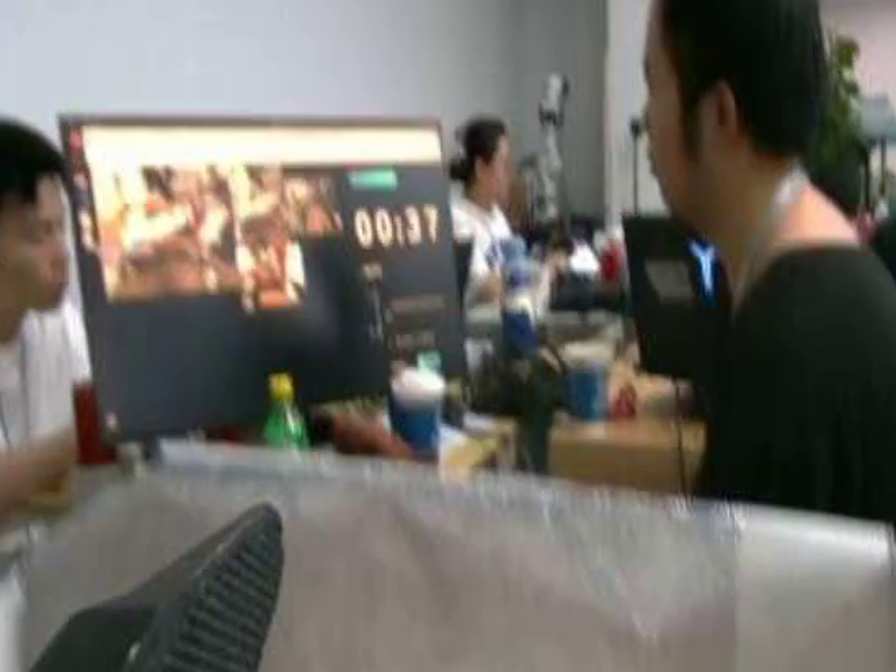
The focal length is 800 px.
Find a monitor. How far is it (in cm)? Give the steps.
Pixel: (247, 248)
Edge pixels: (80, 281), (451, 238)
Size in the image = √((451 − 80)² + (281 − 238)²) = 373 px
Real size ≈ 58.2 cm
Distance = focal length × real size / size in the image = 800 × 58.2 / 373 = 124.8 cm
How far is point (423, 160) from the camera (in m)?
1.380
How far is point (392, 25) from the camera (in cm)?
412.6
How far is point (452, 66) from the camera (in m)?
4.718
